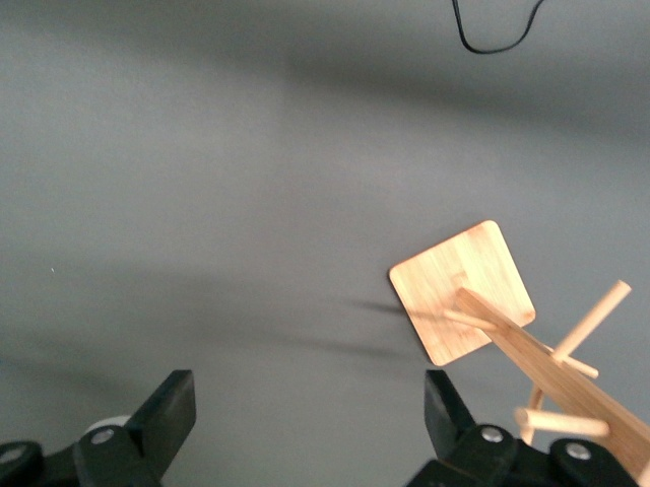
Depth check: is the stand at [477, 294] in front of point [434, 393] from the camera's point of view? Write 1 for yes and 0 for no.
0

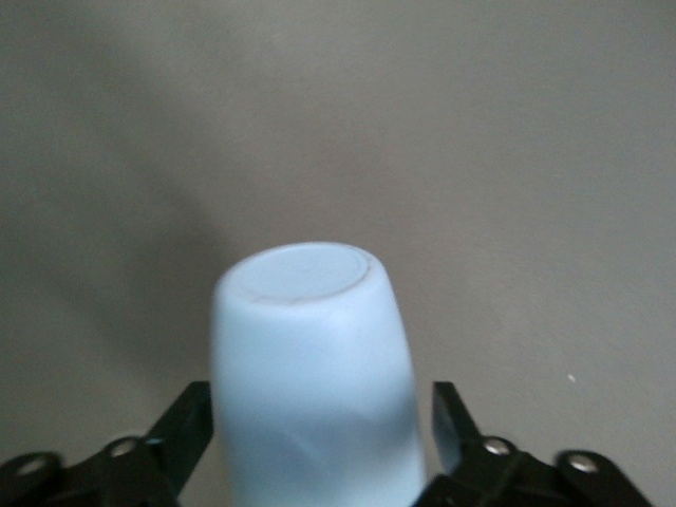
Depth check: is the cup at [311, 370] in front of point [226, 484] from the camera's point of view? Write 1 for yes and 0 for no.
1

